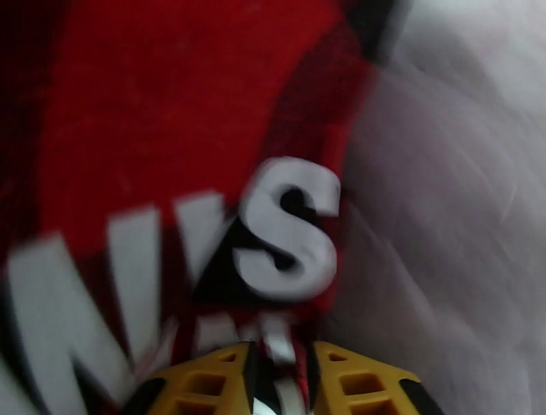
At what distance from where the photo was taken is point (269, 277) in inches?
3.27

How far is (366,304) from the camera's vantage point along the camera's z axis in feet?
0.26

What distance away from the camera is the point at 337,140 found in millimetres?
84

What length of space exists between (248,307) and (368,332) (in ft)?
0.12

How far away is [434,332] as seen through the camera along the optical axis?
0.206 ft

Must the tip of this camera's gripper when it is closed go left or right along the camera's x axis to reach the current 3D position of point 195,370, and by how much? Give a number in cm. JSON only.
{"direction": "left", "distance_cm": 2.6}

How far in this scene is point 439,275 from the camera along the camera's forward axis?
2.48 inches

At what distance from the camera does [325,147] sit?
3.36 inches

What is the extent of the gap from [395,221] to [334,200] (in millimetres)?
20

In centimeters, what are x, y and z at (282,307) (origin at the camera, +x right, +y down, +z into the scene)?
(0.0, 3.1, 8.7)

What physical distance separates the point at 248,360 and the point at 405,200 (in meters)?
0.06

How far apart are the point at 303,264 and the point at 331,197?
0.070 feet

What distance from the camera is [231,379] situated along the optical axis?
2.52 inches

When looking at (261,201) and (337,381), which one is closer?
(337,381)

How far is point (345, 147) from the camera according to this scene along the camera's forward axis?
8.3 cm

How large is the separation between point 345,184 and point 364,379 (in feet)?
0.19

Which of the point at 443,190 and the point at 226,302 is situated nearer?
the point at 443,190

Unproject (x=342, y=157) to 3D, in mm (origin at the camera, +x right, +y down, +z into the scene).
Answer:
(18, -16, 84)

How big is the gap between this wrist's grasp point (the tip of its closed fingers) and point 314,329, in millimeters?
12

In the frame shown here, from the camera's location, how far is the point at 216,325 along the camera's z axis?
0.08m

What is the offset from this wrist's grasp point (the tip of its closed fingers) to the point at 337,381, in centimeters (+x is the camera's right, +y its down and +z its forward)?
(1.2, -0.5, -2.7)

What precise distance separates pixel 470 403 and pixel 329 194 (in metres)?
0.08

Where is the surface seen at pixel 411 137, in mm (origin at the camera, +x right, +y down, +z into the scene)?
(33, -19, 67)
